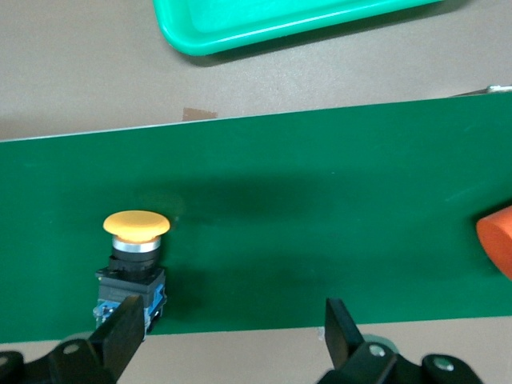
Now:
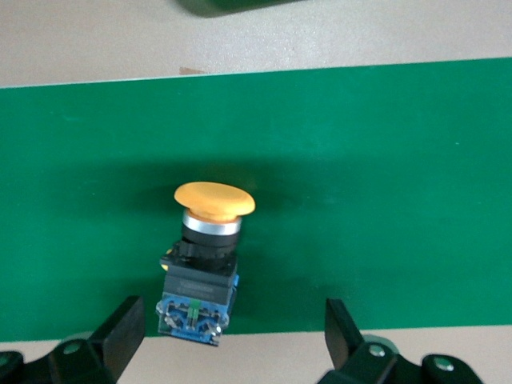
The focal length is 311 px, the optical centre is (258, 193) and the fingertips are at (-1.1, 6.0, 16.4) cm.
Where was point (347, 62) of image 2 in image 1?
[324, 99]
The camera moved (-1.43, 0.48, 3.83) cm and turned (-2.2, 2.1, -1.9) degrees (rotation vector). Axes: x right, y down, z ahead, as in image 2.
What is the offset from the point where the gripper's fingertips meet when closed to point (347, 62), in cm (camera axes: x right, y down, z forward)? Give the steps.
In image 1: (324, 99)
Lens distortion: small
Without the rotation = (324, 99) rotated by (2.2, -2.1, 1.9) degrees = (316, 89)
Disparity in x = 316 - 347 = -31 px
Pixels from centre = 316 - 258 = 58 px
Depth = (focal length * move right - pixels from centre * move ahead) / disparity = (311 * (-1.43) - 58 * 3.83) / (-31) = (-444.73 - 222.14) / (-31) = -666.87 / (-31) = 21.5 cm
Right of the camera: about 6.3 cm
Down from the camera: about -9.1 cm
From the fingertips = (right, down, depth) - fingertips = (6.3, -9.1, 21.5) - (-1.1, 6.0, 16.4) = (7.4, -15.1, 5.1) cm
Would the fingertips close on that exact spot? no
